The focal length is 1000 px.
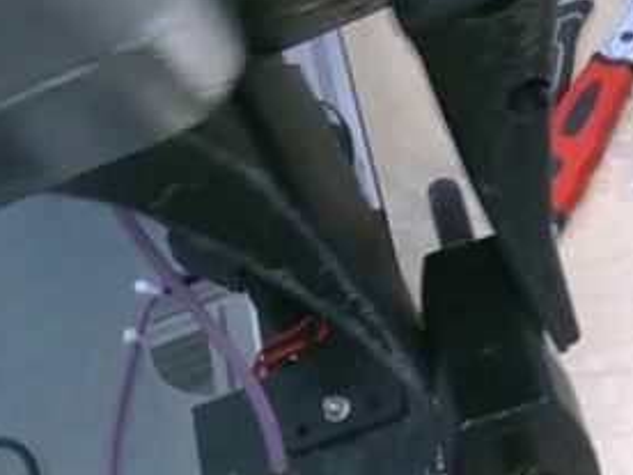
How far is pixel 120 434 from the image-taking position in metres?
0.57

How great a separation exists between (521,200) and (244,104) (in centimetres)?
5.1

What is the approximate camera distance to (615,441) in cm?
45.5

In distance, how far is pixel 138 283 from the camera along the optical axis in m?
0.61

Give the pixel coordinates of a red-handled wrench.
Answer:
[604, 60]

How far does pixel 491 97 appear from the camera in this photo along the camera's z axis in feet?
0.50

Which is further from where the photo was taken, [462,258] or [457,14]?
[462,258]

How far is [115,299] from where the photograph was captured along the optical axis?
2.038 ft

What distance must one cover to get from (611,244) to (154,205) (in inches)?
15.50

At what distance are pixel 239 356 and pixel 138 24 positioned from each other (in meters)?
0.49

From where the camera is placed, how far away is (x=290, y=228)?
17.1 centimetres

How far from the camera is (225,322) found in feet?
1.88

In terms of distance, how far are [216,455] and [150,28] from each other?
1.576ft

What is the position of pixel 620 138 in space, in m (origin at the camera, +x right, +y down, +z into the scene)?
(0.167, -0.056, 0.538)

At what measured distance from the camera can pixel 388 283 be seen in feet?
0.65

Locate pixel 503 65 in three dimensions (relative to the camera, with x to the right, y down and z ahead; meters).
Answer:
(0.027, -0.025, 0.146)

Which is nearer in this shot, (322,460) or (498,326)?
(498,326)

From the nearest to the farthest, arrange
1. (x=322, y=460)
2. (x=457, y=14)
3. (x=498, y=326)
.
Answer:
(x=457, y=14), (x=498, y=326), (x=322, y=460)
